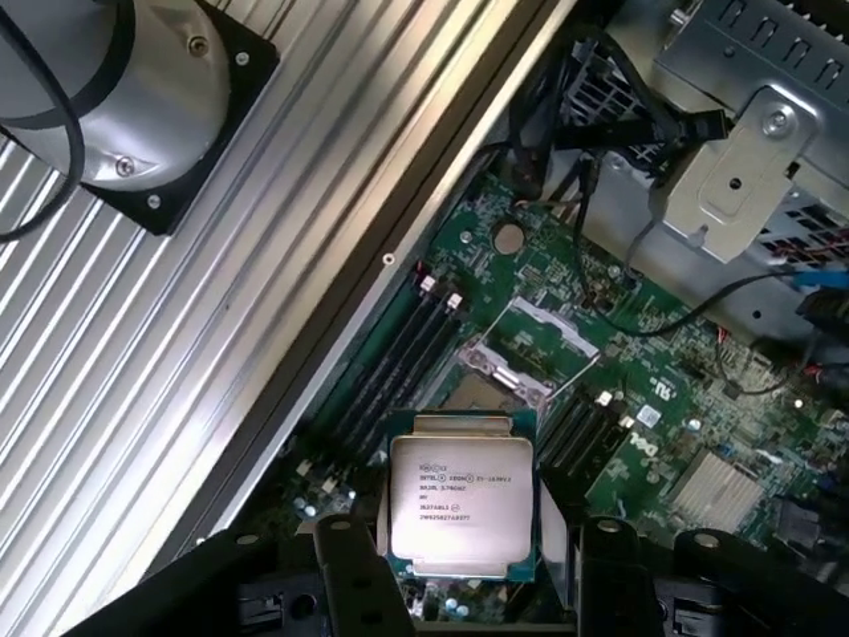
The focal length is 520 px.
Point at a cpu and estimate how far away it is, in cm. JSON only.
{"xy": [460, 498], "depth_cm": 14.1}
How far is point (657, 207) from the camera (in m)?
0.27
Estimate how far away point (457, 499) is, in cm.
14.1
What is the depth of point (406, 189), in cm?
20.0
